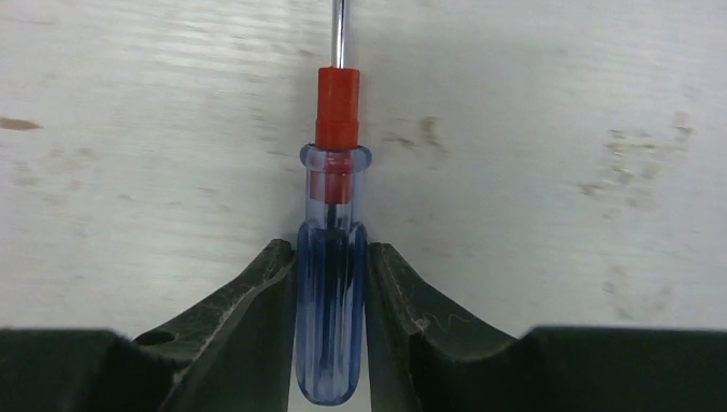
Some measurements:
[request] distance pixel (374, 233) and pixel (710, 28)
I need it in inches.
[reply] 4.7 inches
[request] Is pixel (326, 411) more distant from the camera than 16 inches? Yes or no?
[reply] No
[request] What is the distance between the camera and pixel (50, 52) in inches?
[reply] 5.1 inches
